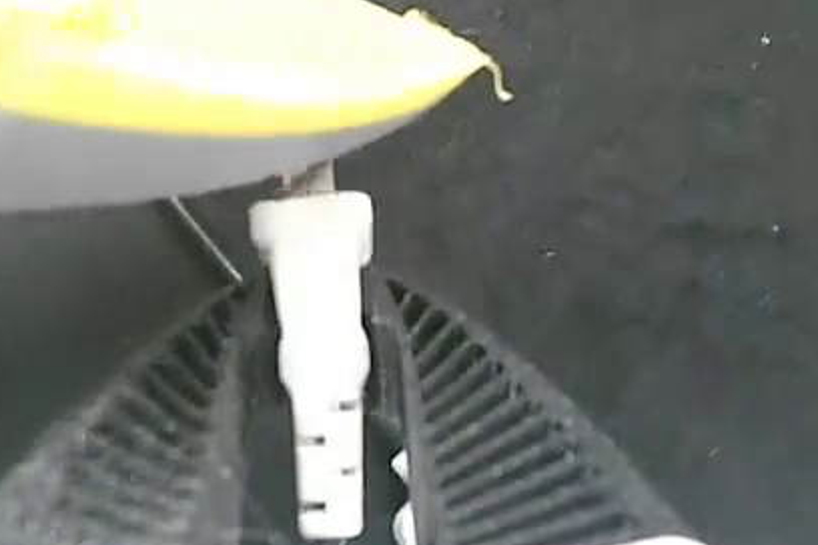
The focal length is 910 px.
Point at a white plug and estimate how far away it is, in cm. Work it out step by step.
Position in the image: (311, 239)
Edge pixels: (311, 195), (311, 539)
Apparent size = 539 - 195 = 344 px
Physical size: about 4.3 cm
Depth = focal length * physical size / apparent size = 910 * 4.3 / 344 = 11.4 cm
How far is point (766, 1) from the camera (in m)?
0.221
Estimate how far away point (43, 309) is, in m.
0.177
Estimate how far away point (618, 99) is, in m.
0.207
